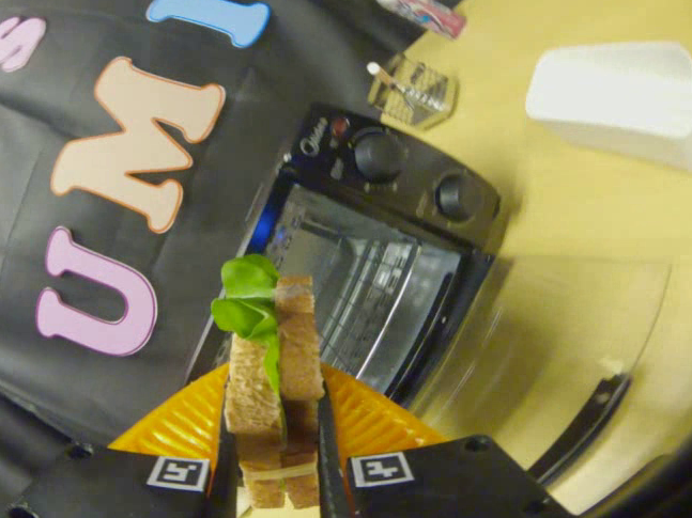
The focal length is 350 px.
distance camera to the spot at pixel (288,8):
64.4 centimeters.
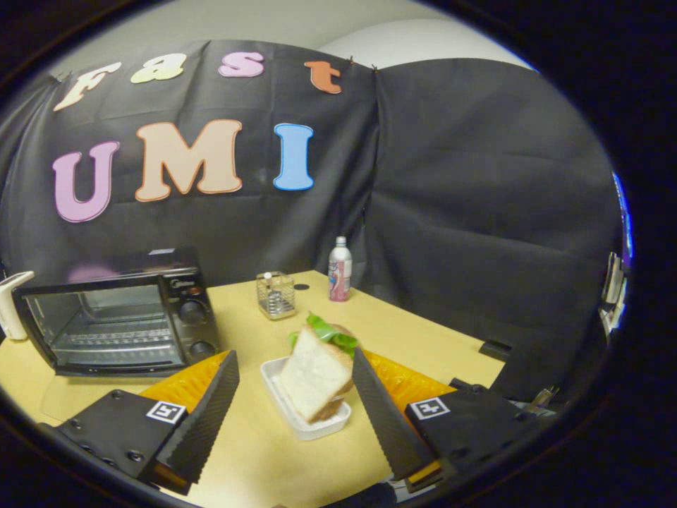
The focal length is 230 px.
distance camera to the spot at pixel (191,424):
4.7 centimeters.
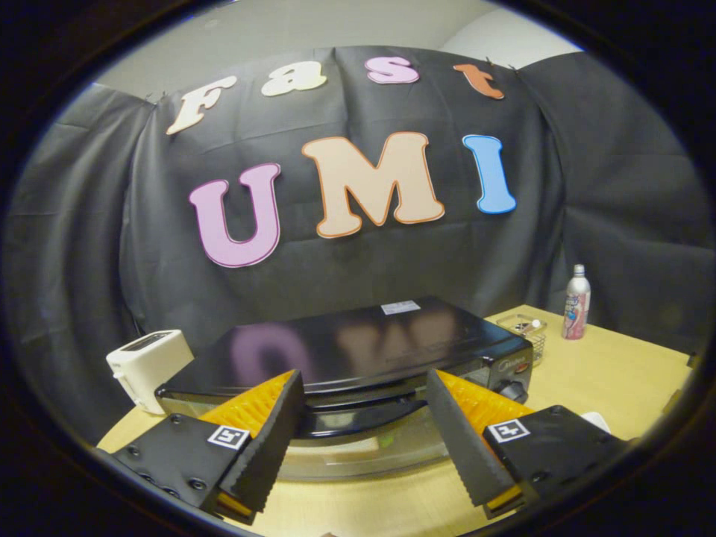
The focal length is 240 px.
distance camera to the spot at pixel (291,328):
30.1 centimeters.
